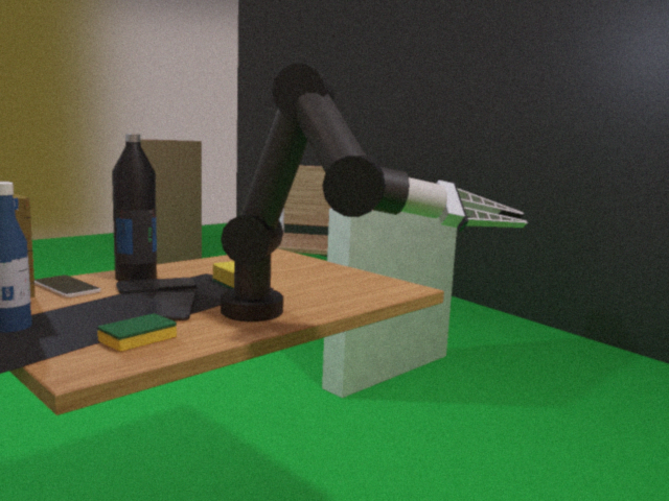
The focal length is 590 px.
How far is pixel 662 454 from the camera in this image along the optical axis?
2.006m

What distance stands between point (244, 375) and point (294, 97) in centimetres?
178.1

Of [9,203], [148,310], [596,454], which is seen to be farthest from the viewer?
[596,454]

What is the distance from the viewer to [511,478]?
1.824m

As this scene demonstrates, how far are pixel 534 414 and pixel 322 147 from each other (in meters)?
1.768

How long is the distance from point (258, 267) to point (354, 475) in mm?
1037

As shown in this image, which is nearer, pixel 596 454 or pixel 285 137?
pixel 285 137

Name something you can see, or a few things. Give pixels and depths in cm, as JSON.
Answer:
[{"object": "sponge", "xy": [137, 332], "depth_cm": 87.5}, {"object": "bottle", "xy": [134, 213], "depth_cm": 122.2}, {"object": "phone", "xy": [155, 285], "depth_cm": 120.2}]

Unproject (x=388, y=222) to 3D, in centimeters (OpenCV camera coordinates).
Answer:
(21.5, -11.1, 235.1)

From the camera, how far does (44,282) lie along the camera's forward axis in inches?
46.97

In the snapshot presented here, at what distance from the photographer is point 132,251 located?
1236mm

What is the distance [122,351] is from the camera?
0.863 metres

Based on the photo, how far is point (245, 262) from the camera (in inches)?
39.80

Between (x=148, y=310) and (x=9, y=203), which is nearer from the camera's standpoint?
(x=9, y=203)

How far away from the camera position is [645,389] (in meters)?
2.540

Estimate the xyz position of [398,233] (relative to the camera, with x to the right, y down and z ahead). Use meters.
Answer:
(0.264, -0.071, 2.411)

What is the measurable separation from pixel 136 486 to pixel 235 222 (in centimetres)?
109.0

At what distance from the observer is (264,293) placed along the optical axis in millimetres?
1048
